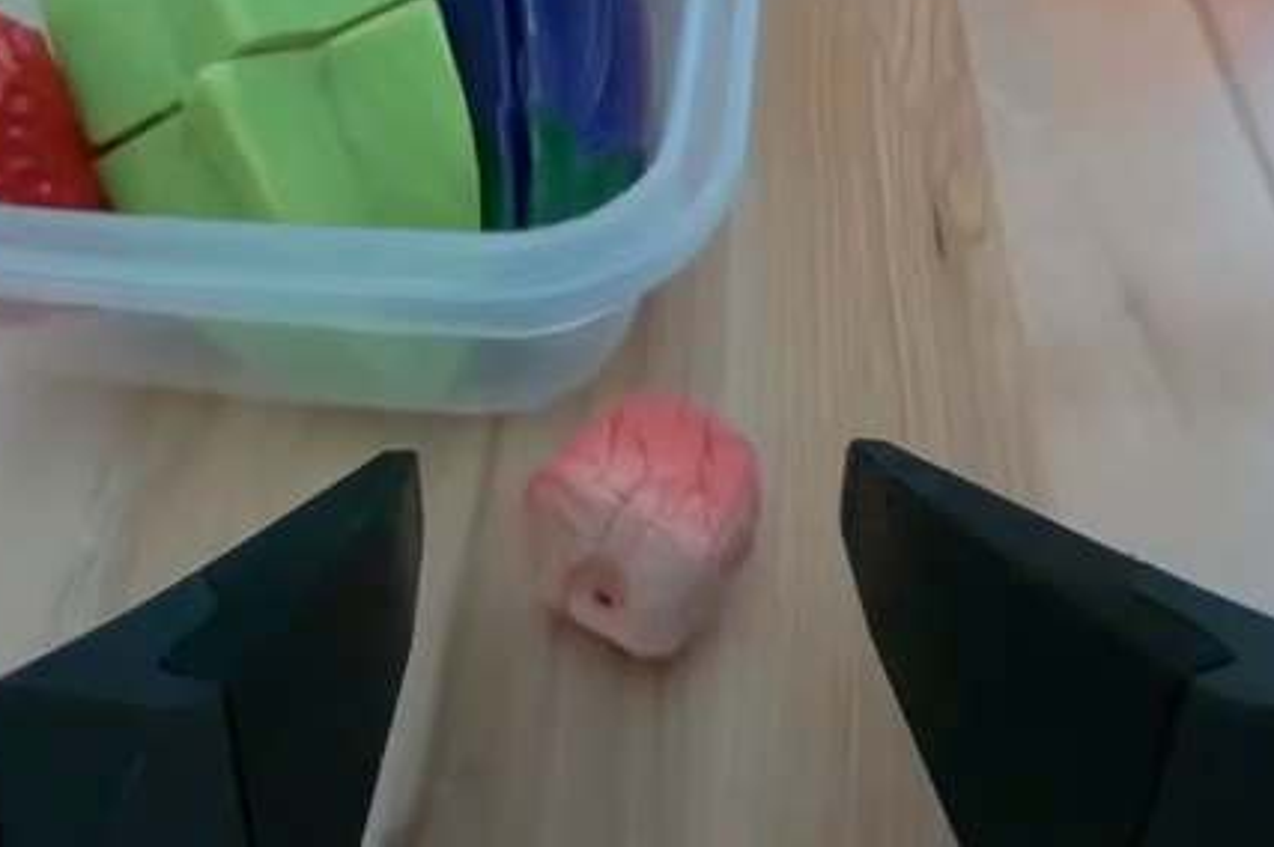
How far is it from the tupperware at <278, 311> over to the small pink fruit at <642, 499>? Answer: 44 millimetres.
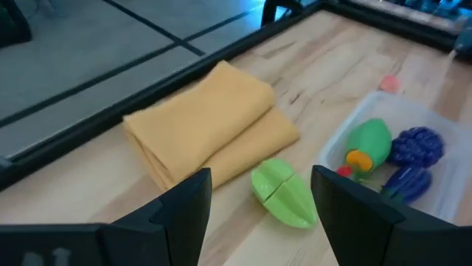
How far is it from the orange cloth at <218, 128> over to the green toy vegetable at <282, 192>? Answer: 106 millimetres.
